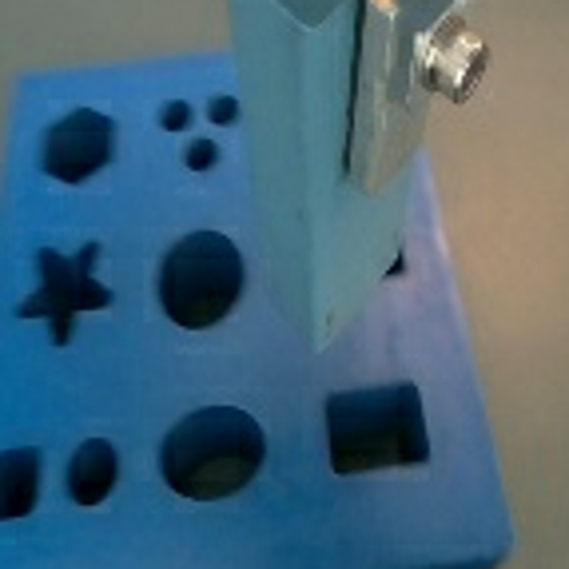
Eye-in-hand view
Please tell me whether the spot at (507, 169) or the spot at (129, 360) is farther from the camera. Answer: spot at (507, 169)
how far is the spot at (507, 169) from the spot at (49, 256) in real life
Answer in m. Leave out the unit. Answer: 0.271
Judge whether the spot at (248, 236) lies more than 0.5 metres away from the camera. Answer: no
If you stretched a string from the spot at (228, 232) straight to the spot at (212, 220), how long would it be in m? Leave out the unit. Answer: 0.010
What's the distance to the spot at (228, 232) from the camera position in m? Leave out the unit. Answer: 0.312
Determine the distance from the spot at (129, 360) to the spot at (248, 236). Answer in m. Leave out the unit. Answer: 0.073
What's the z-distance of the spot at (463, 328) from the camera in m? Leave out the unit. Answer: 0.290
